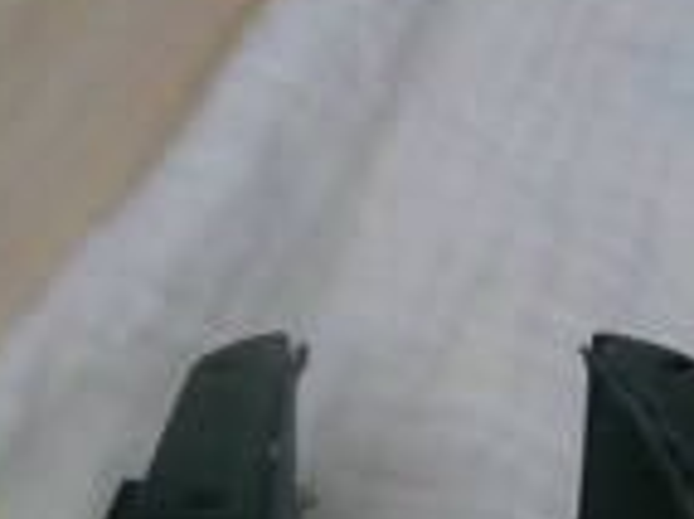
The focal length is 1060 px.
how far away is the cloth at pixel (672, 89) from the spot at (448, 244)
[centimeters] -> 5.7
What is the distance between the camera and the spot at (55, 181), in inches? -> 6.5
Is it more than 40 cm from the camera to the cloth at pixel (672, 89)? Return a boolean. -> False
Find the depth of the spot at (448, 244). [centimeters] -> 16.6
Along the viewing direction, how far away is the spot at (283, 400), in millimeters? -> 92
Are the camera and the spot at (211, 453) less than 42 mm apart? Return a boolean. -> False
